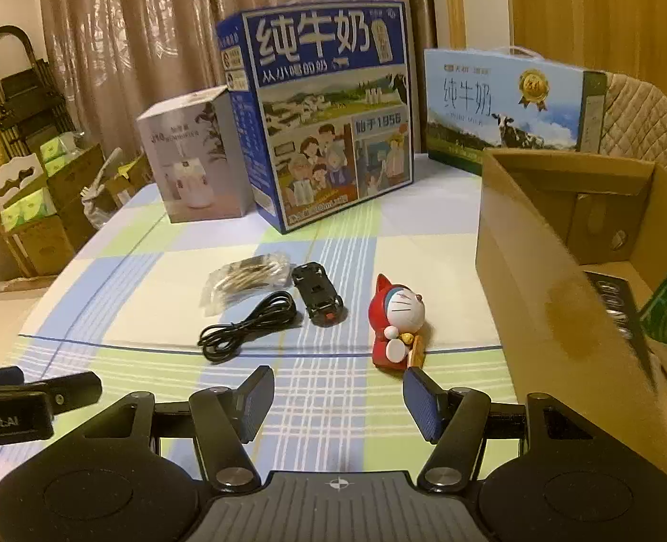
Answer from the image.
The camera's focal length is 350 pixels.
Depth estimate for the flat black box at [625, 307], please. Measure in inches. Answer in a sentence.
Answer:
Measured from the camera, the flat black box at [625, 307] is 6.7 in away.
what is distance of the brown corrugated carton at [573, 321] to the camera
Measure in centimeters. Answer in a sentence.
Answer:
The brown corrugated carton at [573, 321] sits 13.9 cm from the camera.
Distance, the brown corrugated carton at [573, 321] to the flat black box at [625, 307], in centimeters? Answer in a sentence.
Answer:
The estimated distance from the flat black box at [625, 307] to the brown corrugated carton at [573, 321] is 8.0 cm.
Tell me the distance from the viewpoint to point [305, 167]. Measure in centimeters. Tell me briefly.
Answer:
The camera sees point [305, 167] at a depth of 42.1 cm.
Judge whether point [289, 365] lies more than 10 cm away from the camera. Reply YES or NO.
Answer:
YES
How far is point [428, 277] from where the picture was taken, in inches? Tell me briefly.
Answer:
Measured from the camera, point [428, 277] is 13.8 in away.
